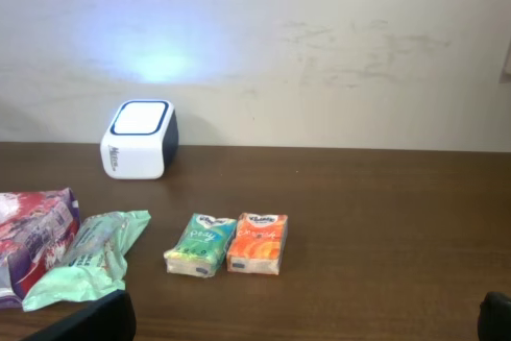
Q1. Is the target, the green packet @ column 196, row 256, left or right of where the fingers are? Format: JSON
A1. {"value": "left"}

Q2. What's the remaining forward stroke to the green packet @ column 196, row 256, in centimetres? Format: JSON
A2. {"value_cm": 19.4}

